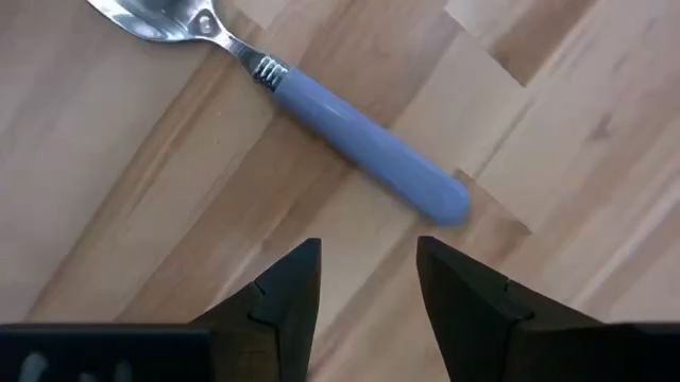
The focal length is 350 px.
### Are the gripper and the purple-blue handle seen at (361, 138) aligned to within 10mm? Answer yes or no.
no

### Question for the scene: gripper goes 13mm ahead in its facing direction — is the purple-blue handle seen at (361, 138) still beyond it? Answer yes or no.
yes

